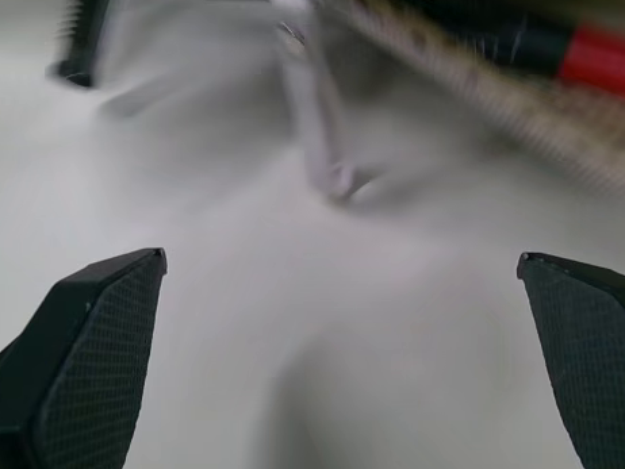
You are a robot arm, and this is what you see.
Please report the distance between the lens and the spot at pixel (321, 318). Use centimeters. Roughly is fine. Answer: Approximately 13 cm
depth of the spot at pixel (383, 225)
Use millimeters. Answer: Approximately 149 mm
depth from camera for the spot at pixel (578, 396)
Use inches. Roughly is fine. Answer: Approximately 3 in
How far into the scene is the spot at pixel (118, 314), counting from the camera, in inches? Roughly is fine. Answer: Approximately 3 in
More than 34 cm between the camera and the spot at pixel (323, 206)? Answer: No
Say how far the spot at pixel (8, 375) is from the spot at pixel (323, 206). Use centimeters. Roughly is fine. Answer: Approximately 10 cm
